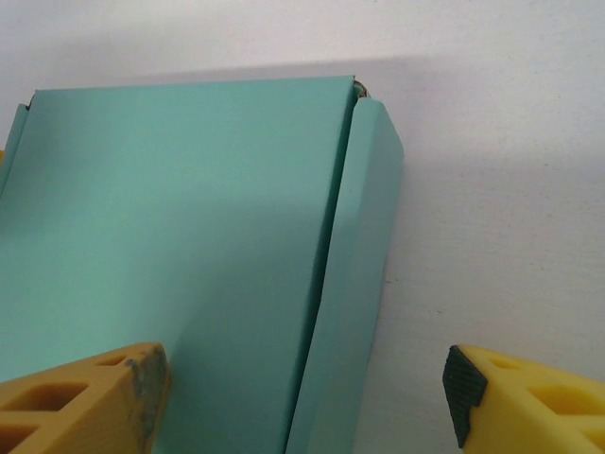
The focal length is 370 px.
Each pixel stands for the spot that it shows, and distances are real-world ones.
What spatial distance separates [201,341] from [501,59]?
121mm

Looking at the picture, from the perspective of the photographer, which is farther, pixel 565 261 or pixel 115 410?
pixel 565 261

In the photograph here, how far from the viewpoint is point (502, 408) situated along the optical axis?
2.70 inches

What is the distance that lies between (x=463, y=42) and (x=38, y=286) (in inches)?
6.40

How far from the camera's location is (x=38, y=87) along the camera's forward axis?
0.765ft

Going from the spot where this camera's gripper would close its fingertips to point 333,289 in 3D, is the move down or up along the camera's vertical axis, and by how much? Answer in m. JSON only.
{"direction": "up", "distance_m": 0.021}

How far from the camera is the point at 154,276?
0.343 feet

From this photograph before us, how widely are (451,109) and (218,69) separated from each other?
0.341ft

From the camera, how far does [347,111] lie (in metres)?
0.10

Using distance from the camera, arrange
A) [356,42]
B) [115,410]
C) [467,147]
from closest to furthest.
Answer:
[115,410], [467,147], [356,42]

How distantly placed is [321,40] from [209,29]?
6.3 cm

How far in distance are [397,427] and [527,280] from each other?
0.187 ft

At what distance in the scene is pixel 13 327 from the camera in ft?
0.40

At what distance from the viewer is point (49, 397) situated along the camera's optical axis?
0.239 ft

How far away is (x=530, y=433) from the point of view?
2.38 inches

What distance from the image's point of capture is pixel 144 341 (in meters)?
0.10

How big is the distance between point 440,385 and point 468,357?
0.03 meters

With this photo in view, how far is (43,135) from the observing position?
0.14 m

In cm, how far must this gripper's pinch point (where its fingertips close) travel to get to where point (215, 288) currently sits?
3.1

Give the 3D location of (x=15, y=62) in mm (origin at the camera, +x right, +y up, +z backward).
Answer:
(-198, 112, -251)

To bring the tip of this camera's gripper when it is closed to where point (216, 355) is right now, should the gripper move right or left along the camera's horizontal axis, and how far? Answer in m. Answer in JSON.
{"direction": "left", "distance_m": 0.023}

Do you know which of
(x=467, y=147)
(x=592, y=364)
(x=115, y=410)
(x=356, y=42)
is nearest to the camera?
(x=115, y=410)

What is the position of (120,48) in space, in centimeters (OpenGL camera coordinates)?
(-10.2, 9.8, -20.2)

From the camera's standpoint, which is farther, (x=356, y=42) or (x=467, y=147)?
(x=356, y=42)

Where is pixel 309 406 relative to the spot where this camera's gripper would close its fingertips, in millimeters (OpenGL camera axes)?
(0, -3, 14)

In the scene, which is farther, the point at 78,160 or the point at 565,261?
the point at 78,160

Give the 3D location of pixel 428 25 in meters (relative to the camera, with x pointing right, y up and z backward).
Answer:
(0.043, 0.070, -0.127)
